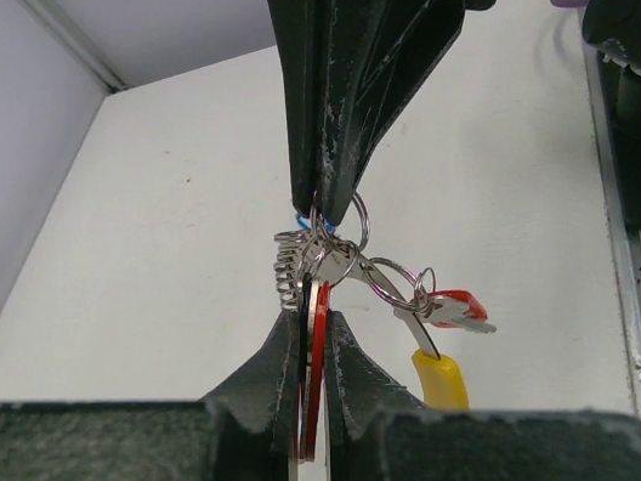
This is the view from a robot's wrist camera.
Is point (533, 375) or is point (338, 392) the farther one from the camera?
point (533, 375)
Checking: how far is point (414, 151) from point (356, 399)?
0.419 m
What's the z-distance of point (356, 399) from the camera?
0.079 m
